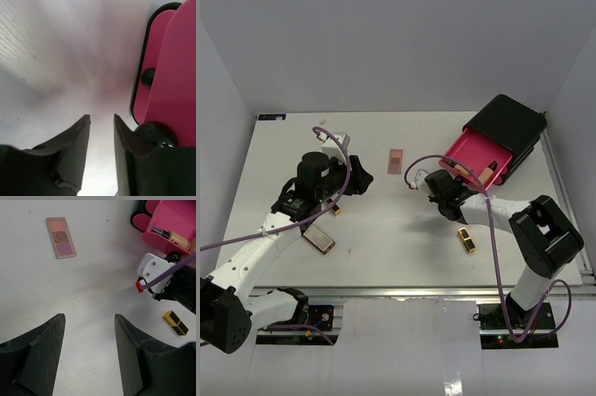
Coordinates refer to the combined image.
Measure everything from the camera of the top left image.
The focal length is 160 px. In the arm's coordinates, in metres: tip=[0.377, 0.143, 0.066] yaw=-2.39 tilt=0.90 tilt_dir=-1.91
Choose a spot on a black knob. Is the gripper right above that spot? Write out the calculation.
Black knob: at (156, 132)
Where the gripper would land: (69, 100)
Gap right in the picture ≈ -0.008 m (measured parallel to the ground, though from here the point appears right of the landing spot)
Gap up in the picture ≈ 0.021 m (measured parallel to the ground, though from here the point appears below the landing spot)
Picture right, in the arm's axes = (cos(yaw), sin(yaw)) = (cos(-2.39), sin(-2.39)) = (-0.731, -0.683)
Picture up, in the arm's axes = (-sin(yaw), cos(yaw)) = (0.683, -0.731)
Move = gap right × picture right + gap up × picture up = -0.008 × (-0.731, -0.683) + 0.021 × (0.683, -0.731) = (0.020, -0.010) m
Target = tip + move = (0.377, 0.143) + (0.020, -0.010) = (0.397, 0.133) m
Length of the move = √(0.020² + (-0.010)²) = 0.022 m
Lined up (within 0.02 m)? 0.022 ≥ 0.02, so no
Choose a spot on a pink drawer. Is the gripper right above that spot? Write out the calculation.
Pink drawer: at (193, 61)
Where the gripper would land: (69, 100)
Gap right in the picture ≈ 0.008 m
Gap up in the picture ≈ 0.065 m
Picture right, in the arm's axes = (cos(yaw), sin(yaw)) = (cos(-2.39), sin(-2.39)) = (-0.731, -0.683)
Picture up, in the arm's axes = (-sin(yaw), cos(yaw)) = (0.683, -0.731)
Move = gap right × picture right + gap up × picture up = 0.008 × (-0.731, -0.683) + 0.065 × (0.683, -0.731) = (0.039, -0.053) m
Target = tip + move = (0.377, 0.143) + (0.039, -0.053) = (0.416, 0.090) m
Length of the move = √(0.039² + (-0.053)²) = 0.066 m
Lined up (within 0.02 m)? 0.066 ≥ 0.02, so no
